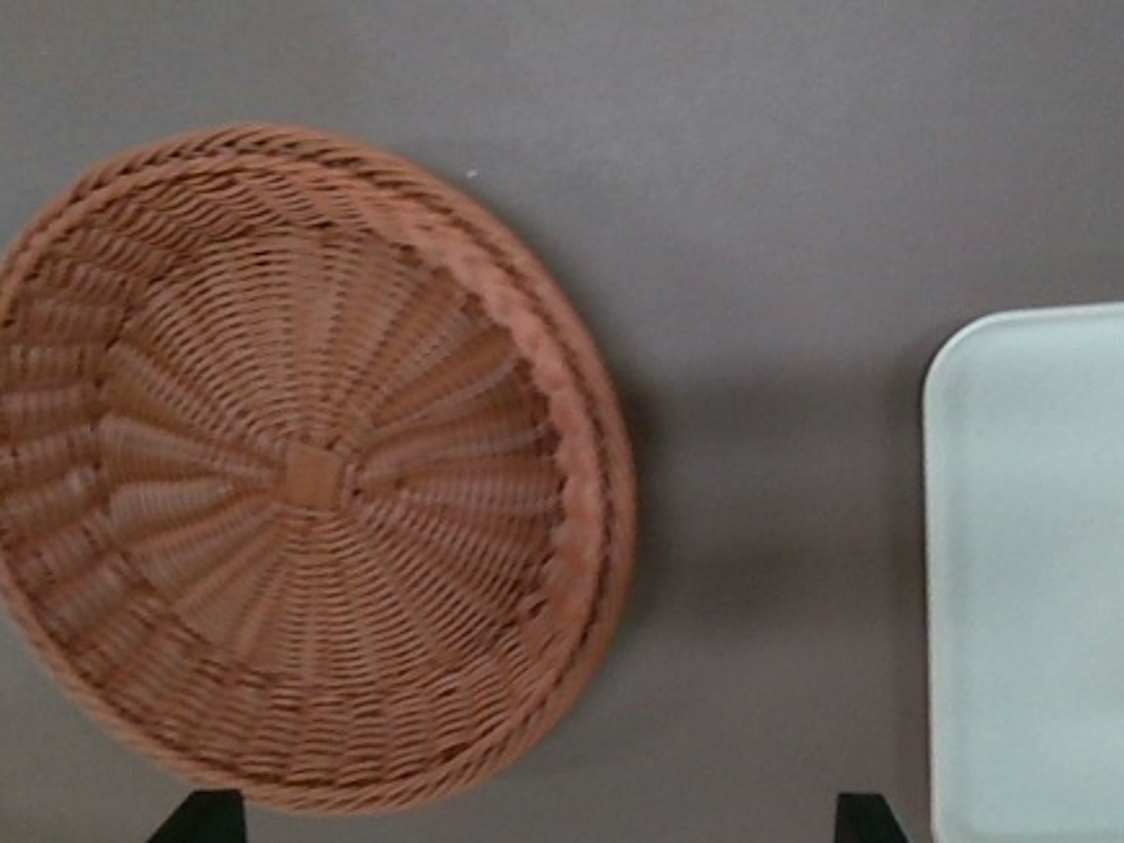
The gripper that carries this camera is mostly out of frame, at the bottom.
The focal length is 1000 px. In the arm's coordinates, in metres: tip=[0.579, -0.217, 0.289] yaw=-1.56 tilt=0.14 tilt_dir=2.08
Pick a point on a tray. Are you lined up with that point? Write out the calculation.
Tray: pixel (1107, 578)
Spot straight below the gripper: (671, 453)
Gap right in the image ≈ 0.190 m
Gap up in the image ≈ -0.053 m
Image right, in the arm's axes = (cos(yaw), sin(yaw)) = (cos(-1.56), sin(-1.56)) = (0.011, -1.000)
Image up, in the arm's axes = (-sin(yaw), cos(yaw)) = (1.000, 0.011)
Move = gap right · image right + gap up · image up = 0.190 · (0.011, -1.000) + (-0.053) · (1.000, 0.011) = (-0.051, -0.191) m
Target = tip + move = (0.579, -0.217) + (-0.051, -0.191) = (0.528, -0.408) m
Distance to move = √((-0.051)² + (-0.191)²) = 0.198 m
Lined up (within 0.02 m)? 0.198 ≥ 0.02, so no
